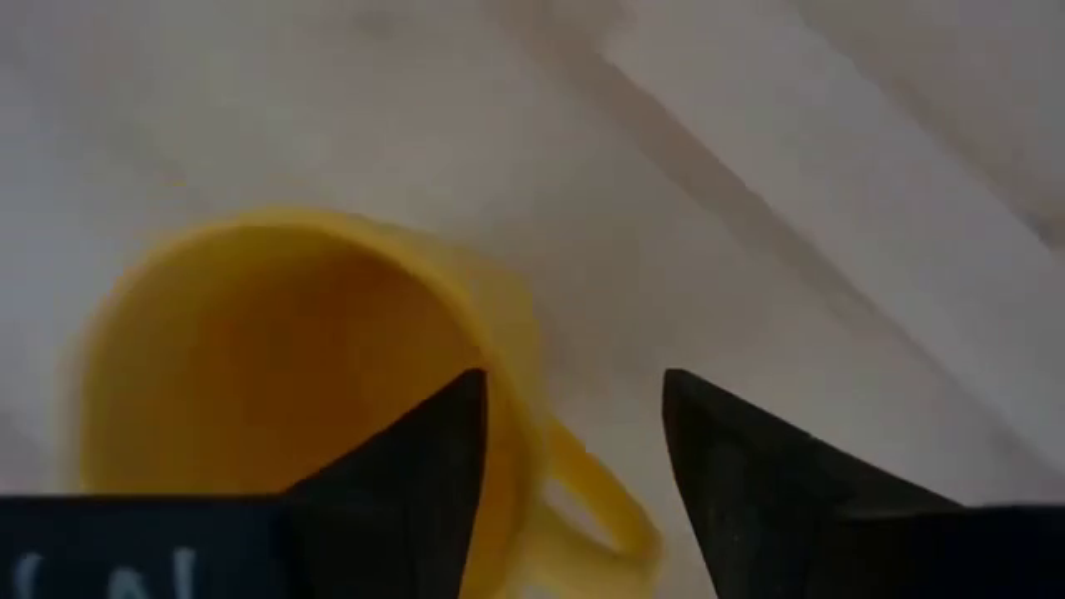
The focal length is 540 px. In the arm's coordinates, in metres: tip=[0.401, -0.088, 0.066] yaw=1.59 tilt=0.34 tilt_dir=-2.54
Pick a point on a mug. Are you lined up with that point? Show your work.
Mug: pixel (302, 318)
Going straight down, the gripper lands at: (608, 346)
Error right in the image: about -0.080 m
Error up in the image: about 0.013 m
Image right, in the arm's axes = (cos(yaw), sin(yaw)) = (cos(1.59), sin(1.59)) = (-0.019, 1.000)
Image up, in the arm's axes = (-sin(yaw), cos(yaw)) = (-1.000, -0.019)
Move = error right * image right + error up * image up = -0.080 * (-0.019, 1.000) + 0.013 * (-1.000, -0.019) = (-0.011, -0.080) m
Goal = tip + move = (0.401, -0.088) + (-0.011, -0.080) = (0.390, -0.168) m
Distance to move = sqrt((-0.011)^2 + (-0.080)^2) = 0.081 m
Lined up (within 0.02 m)? 0.081 >= 0.02, so no
